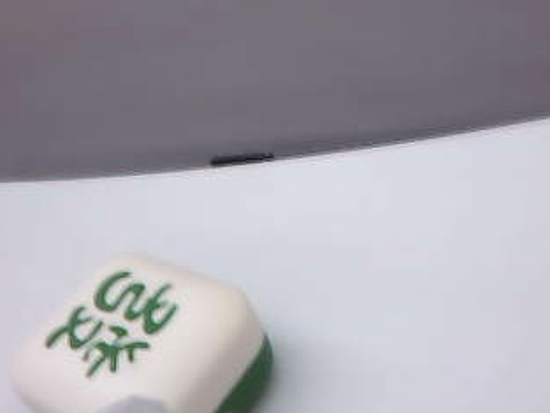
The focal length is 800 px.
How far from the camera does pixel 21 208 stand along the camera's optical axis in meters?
0.571

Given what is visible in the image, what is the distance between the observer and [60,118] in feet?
3.183

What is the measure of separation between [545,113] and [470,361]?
0.480 m

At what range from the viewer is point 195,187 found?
526 mm

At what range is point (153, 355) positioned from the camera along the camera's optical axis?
34.4cm

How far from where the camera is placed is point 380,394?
0.366 metres

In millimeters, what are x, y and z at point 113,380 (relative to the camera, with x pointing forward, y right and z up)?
(342, -66, -71)

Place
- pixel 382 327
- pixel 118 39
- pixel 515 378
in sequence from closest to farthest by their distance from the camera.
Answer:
pixel 515 378 < pixel 382 327 < pixel 118 39

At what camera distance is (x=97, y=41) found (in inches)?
34.08

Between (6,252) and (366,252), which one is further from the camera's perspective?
(6,252)

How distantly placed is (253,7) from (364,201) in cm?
37.8

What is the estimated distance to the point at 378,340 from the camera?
0.388m

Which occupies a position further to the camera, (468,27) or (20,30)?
(20,30)

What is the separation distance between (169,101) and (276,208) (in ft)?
1.496

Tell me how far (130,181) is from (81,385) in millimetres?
225

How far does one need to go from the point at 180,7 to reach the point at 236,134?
0.173 metres

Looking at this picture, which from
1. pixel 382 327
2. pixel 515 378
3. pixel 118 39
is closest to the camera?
pixel 515 378

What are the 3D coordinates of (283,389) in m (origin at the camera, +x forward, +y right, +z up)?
(0.386, 0.004, -0.085)

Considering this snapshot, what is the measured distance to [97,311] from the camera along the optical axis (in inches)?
14.70

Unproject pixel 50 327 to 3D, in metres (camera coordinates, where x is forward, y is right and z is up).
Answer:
(0.377, -0.102, -0.054)

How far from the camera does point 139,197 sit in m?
0.535

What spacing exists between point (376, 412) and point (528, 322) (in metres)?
0.080

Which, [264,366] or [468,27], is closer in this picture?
[264,366]
